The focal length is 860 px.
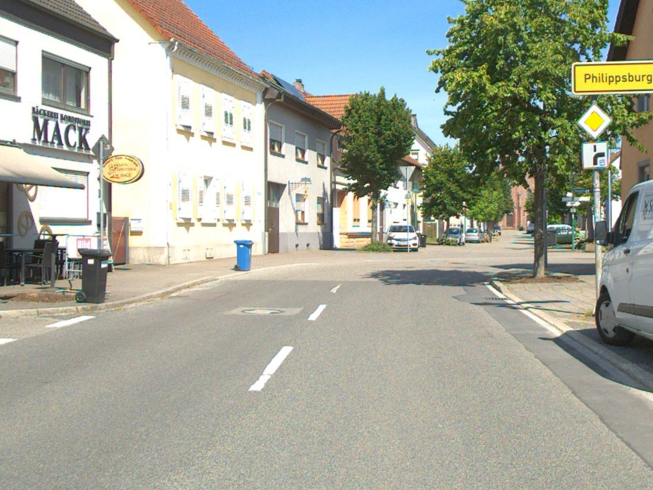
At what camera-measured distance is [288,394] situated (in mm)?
7903

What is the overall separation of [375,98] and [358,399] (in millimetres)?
39647

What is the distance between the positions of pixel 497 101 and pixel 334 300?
5694 mm

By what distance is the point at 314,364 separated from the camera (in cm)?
980

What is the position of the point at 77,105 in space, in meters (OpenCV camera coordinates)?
(-6.99, -3.76, 24.92)

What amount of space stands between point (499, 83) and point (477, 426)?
15.8m

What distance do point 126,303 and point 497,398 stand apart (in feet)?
33.4

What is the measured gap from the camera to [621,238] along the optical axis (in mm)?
10509

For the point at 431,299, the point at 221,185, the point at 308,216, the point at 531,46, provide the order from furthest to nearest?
the point at 308,216 > the point at 221,185 > the point at 531,46 > the point at 431,299

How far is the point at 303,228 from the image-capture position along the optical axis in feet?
146

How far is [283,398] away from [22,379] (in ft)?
9.09

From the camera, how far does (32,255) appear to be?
863 inches

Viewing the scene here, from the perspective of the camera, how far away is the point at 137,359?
32.6ft

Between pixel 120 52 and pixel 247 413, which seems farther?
pixel 120 52

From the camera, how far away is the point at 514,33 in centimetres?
1964

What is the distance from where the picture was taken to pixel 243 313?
51.0 feet

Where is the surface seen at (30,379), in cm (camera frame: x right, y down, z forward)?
(-292, 126, 885)

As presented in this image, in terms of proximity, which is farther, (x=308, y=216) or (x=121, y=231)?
(x=308, y=216)

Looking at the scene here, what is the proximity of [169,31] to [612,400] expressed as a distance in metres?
25.4

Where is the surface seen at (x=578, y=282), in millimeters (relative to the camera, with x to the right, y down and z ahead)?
(6026, 851, 20294)

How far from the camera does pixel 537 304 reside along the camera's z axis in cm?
1622

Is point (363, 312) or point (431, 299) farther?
point (431, 299)

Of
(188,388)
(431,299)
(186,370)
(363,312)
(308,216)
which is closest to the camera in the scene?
(188,388)
